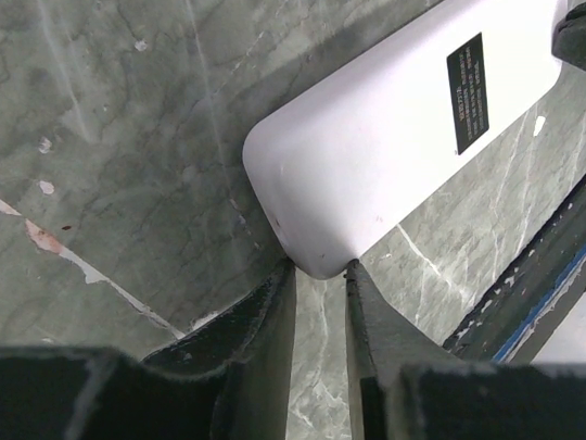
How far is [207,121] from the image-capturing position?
119 millimetres

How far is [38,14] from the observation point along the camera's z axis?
0.302 ft

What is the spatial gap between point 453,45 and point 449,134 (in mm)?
28

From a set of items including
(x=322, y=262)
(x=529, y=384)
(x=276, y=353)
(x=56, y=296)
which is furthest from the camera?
(x=322, y=262)

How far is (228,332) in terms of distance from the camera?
0.090 m

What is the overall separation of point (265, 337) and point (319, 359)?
10.6 cm

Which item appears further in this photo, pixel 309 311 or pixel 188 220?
pixel 309 311

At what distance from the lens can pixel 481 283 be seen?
0.241 m

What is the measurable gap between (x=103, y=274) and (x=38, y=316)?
0.055ft

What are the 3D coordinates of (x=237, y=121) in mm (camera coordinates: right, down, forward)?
(-14, -26, 124)

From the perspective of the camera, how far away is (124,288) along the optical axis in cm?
12.6

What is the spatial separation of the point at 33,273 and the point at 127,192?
2.7 centimetres

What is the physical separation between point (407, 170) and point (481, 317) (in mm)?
154

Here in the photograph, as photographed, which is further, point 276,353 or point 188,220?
point 188,220

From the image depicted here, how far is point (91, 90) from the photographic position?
102mm

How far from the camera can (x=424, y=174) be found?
146 millimetres

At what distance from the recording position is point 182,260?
0.132 meters

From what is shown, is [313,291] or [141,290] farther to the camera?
[313,291]

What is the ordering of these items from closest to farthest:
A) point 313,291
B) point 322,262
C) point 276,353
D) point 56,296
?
point 276,353 < point 56,296 < point 322,262 < point 313,291

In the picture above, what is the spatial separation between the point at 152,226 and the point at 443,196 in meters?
0.118

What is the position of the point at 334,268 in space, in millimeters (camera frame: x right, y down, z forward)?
(13, 15, 141)

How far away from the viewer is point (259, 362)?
0.077 m

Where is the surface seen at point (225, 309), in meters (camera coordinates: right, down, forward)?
(-0.020, 0.027, 0.148)
